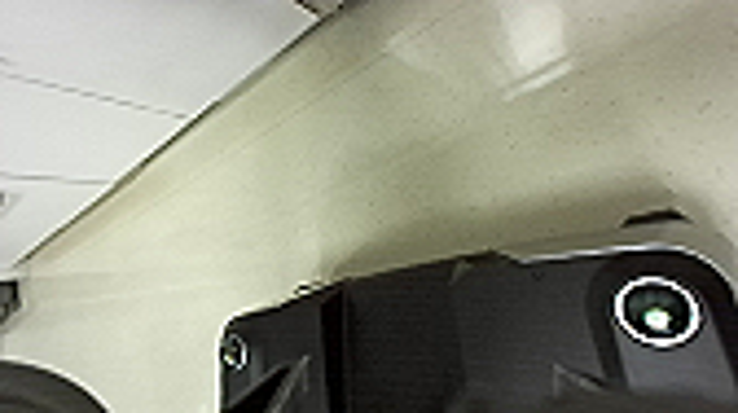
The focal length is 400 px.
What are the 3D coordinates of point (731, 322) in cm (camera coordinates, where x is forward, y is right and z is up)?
(29.2, 26.8, -8.6)

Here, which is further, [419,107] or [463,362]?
[419,107]

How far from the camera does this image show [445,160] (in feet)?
2.388

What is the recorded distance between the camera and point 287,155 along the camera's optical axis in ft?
3.185

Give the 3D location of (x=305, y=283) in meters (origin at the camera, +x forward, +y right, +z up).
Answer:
(0.914, -0.144, -0.178)

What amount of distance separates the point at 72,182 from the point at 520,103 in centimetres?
125.4

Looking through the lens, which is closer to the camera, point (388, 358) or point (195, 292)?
point (388, 358)

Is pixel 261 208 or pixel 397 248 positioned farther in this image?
pixel 261 208

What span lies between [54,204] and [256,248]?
796 millimetres

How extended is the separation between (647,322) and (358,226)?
577 millimetres

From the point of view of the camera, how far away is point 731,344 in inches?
11.42

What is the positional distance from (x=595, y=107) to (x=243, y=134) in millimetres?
835

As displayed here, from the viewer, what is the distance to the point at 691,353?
297mm

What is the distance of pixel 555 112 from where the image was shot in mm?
628

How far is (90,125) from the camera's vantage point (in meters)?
0.940

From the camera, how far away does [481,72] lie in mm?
698

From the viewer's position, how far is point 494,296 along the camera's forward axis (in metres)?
0.395

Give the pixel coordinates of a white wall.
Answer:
(116,72)
